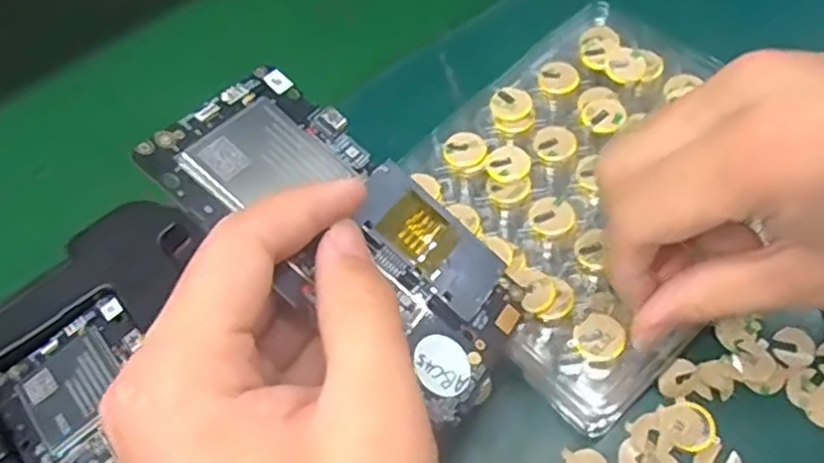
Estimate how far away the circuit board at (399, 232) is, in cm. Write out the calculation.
Edges: (173, 122), (489, 394)
Actual size ~ 13.3 cm
Apparent size = sqrt((489 - 173)**2 + (394 - 122)**2) = 417 px
Focal length ~ 720 px
Depth = focal length * actual size / apparent size = 720 * 13.3 / 417 = 23.0 cm
